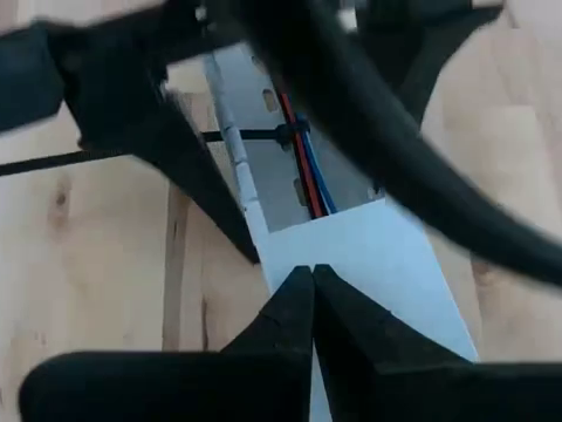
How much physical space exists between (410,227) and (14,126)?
0.117 metres

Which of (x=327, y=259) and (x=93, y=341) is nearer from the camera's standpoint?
(x=327, y=259)

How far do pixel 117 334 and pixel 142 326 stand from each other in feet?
0.034

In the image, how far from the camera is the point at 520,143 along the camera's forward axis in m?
0.182

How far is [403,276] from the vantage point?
118mm

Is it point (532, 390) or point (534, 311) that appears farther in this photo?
point (534, 311)

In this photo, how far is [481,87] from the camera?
19.2 centimetres

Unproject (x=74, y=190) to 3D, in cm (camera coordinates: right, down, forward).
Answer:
(-9.6, -1.0, 17.4)

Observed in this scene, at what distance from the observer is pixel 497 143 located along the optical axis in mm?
182

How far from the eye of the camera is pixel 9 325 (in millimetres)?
155

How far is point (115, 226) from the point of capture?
168 mm

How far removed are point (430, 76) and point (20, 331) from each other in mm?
191

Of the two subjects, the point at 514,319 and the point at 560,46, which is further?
the point at 560,46

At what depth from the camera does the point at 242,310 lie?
158 millimetres

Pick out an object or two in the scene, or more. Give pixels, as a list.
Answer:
- cables (306, 164)

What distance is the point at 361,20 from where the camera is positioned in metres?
0.139

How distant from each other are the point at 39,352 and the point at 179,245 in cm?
7.1

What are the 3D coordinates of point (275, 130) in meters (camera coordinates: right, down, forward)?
(-0.003, -0.038, 0.179)
